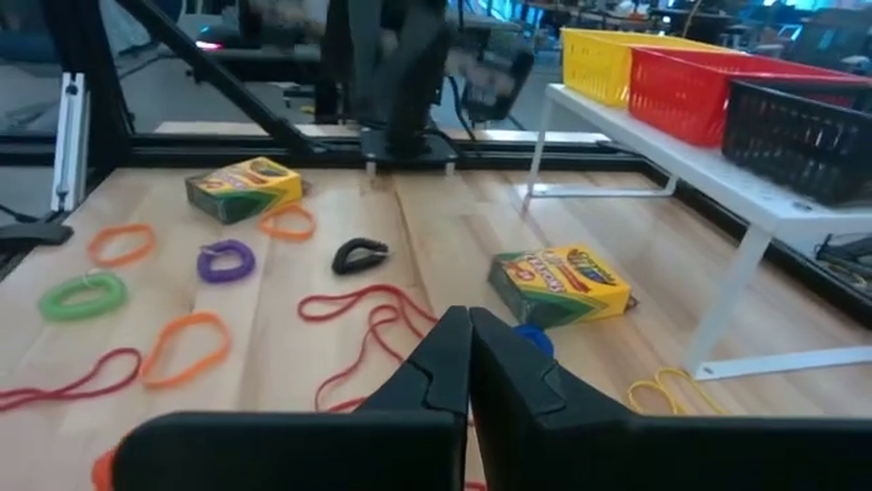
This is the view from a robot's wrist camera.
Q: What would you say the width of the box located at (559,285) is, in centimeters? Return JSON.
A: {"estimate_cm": 10.4}
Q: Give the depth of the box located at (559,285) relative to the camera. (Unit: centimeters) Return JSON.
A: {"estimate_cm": 35.7}
